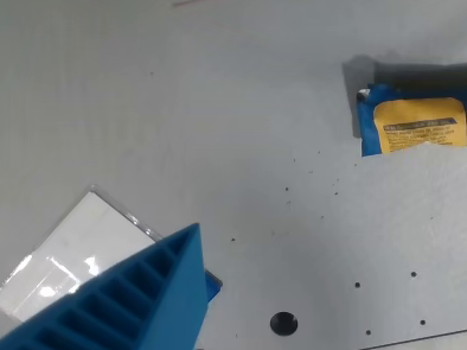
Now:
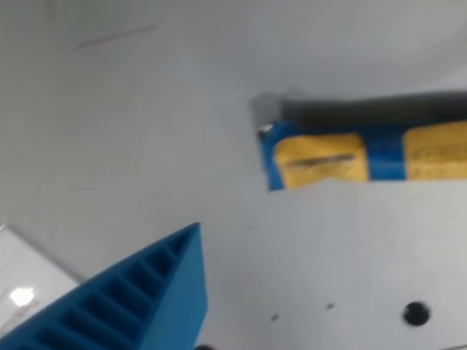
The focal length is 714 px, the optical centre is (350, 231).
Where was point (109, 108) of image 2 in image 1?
[203, 71]
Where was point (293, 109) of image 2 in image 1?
[386, 74]
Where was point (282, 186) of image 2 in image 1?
[378, 151]
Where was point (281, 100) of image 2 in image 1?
[375, 64]
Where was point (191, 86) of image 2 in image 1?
[286, 49]
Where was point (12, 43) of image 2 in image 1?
[108, 3]
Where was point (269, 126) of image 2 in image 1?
[367, 89]
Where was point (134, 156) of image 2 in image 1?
[225, 120]
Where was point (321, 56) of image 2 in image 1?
[420, 18]
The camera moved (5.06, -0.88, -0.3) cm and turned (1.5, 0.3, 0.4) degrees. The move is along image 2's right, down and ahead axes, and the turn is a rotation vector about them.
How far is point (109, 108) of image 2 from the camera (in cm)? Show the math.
In image 1: (203, 71)
Lens distortion: small
With the camera's turn undone = (203, 71) rotated by (-1.5, -0.3, -0.4) degrees = (199, 91)
Parallax in x = 199 - 109 = 90 px
Pixels from centre = 199 - 350 = -151 px
Depth = (focal length * move right - pixels from centre * move ahead) / parallax = (714 * 5.06 - (-151) * (-0.3)) / 90 = (3612.84 - 45.3) / 90 = 3567.54 / 90 = 39.6 cm
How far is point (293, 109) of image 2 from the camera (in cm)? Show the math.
In image 1: (386, 74)
Lens distortion: small
With the camera's turn undone = (386, 74) rotated by (-1.5, -0.3, -0.4) degrees = (381, 93)
Parallax in x = 381 - 293 = 88 px
Pixels from centre = 381 - 350 = 31 px
Depth = (focal length * move right - pixels from centre * move ahead) / parallax = (714 * 5.06 - 31 * (-0.3)) / 88 = (3612.84 - (-9.3)) / 88 = 3622.14 / 88 = 41.2 cm
